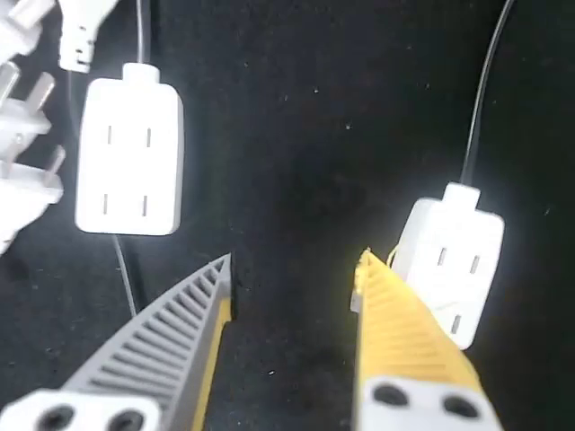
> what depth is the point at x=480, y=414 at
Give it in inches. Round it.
The camera is separated from the point at x=480, y=414 by 3 inches.
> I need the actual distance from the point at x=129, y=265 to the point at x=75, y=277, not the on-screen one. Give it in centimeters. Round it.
Measured point to point, the point at x=129, y=265 and the point at x=75, y=277 are 2 centimeters apart.
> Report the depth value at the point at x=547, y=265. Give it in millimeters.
Along the camera's viewing axis, the point at x=547, y=265 is 155 millimeters out.
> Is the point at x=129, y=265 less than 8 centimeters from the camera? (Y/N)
N.
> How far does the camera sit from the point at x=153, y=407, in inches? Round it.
The depth of the point at x=153, y=407 is 3 inches.
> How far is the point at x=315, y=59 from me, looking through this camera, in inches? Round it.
From the lens, the point at x=315, y=59 is about 6 inches away.
